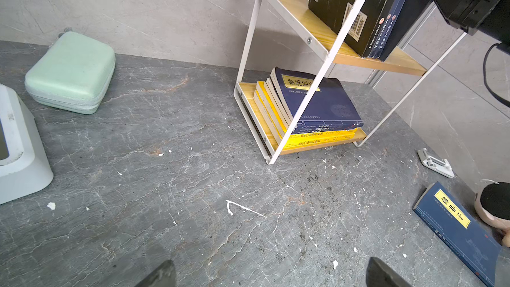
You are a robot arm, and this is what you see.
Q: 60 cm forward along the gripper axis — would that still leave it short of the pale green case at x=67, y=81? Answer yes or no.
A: No
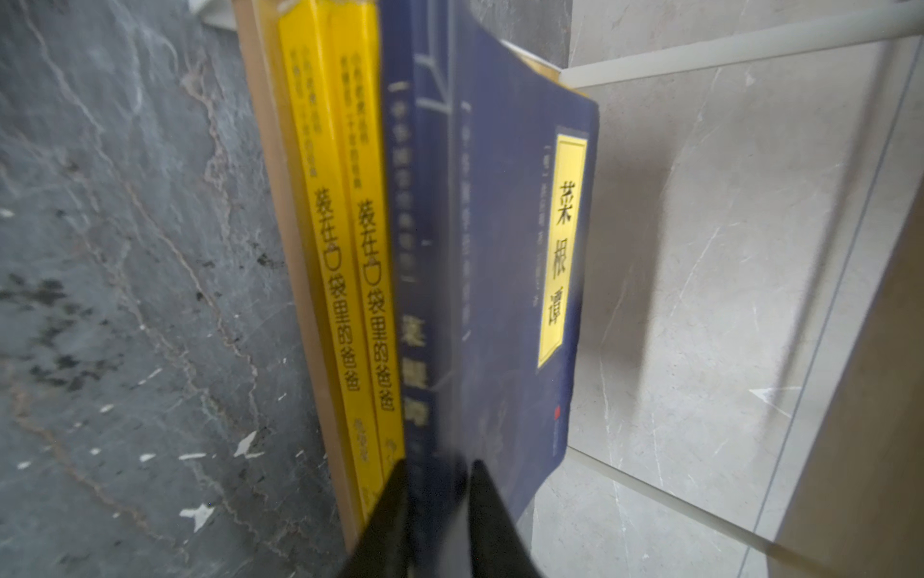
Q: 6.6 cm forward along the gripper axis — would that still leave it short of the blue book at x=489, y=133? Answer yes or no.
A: No
